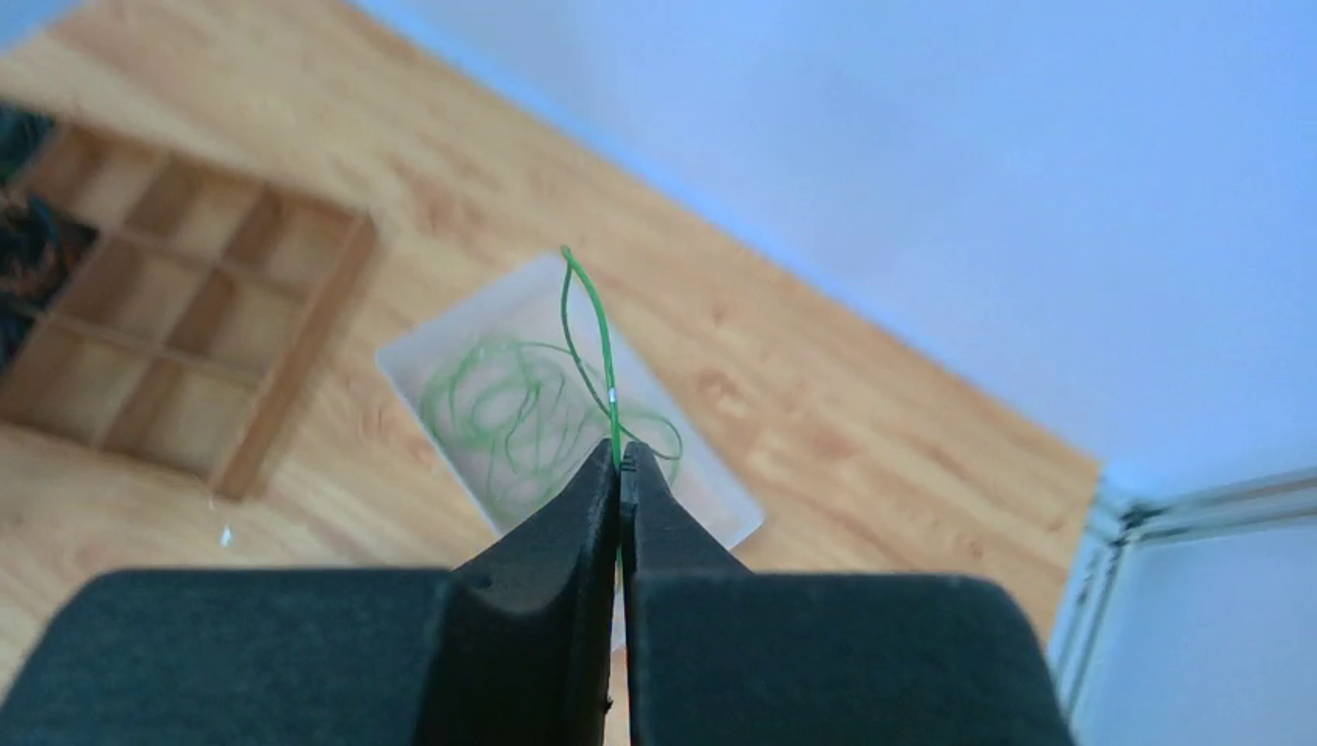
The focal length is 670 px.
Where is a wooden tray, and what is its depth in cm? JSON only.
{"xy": [157, 372], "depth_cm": 52.8}
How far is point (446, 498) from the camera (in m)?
0.545
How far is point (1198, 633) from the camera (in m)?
0.551
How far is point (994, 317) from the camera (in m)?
0.581
